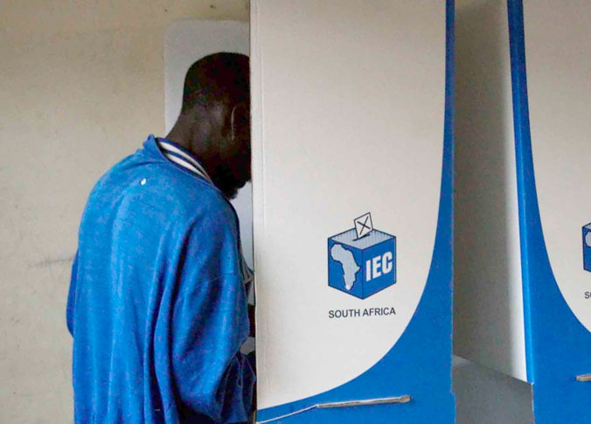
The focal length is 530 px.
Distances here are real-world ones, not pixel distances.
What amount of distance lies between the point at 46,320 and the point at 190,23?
873mm

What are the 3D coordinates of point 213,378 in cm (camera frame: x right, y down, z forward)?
(-12, 25, 80)

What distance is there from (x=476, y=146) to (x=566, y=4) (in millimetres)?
312

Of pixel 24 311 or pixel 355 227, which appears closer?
pixel 355 227

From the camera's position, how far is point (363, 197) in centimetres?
91

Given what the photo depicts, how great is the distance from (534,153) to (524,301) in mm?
277

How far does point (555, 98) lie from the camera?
1.01 m

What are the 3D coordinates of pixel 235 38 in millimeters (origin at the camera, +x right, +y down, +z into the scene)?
(-156, -452, 1396)

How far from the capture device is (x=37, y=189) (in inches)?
55.5

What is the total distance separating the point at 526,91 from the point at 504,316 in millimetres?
438

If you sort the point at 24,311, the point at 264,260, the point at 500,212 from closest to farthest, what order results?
the point at 264,260, the point at 500,212, the point at 24,311

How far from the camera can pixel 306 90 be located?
2.89ft

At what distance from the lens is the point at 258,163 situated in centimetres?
87

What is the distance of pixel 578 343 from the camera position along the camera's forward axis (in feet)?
3.29

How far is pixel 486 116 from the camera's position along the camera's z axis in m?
1.09

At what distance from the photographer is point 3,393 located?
1.41 meters

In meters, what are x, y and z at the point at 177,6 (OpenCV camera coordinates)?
(-0.32, -0.56, 1.45)

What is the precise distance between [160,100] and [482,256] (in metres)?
0.92

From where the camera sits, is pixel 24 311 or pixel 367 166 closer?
pixel 367 166

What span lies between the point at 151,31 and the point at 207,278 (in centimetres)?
89

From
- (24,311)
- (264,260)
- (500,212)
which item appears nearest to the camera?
(264,260)

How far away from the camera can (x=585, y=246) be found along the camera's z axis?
102 centimetres

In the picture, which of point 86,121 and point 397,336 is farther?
point 86,121
